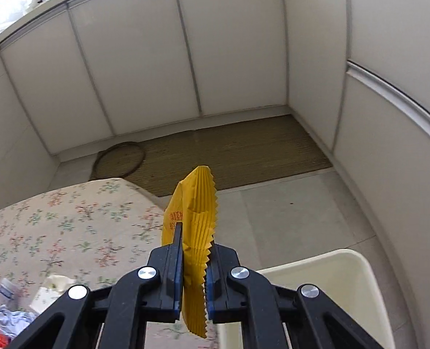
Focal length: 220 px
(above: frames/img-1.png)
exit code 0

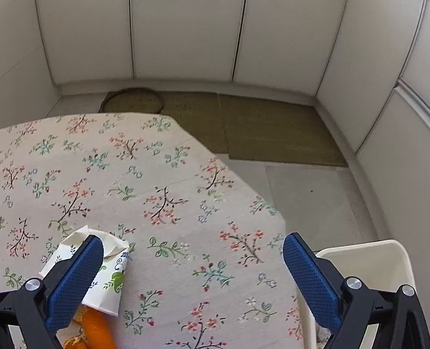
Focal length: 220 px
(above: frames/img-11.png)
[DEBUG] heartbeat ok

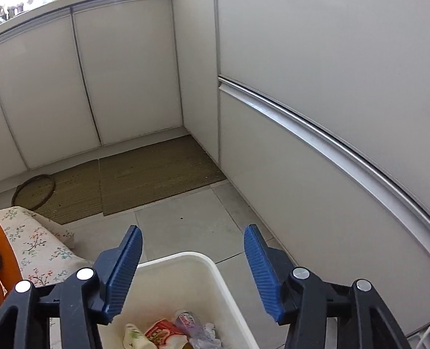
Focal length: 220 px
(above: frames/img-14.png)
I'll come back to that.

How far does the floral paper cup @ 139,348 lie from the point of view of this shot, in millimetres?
281
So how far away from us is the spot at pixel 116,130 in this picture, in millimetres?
932
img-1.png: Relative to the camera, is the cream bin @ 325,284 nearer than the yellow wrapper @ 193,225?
No.
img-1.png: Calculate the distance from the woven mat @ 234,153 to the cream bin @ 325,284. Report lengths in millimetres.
641
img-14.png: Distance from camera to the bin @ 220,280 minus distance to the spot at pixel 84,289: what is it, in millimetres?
235
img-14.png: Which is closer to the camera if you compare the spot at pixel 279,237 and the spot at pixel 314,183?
spot at pixel 314,183
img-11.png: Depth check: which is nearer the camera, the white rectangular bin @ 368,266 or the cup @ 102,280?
cup
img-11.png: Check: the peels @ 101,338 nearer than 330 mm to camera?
Yes.
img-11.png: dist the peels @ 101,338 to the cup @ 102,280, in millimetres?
58
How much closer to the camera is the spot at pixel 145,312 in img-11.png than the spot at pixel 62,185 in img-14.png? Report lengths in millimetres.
662
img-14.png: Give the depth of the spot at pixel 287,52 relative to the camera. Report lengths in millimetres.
338
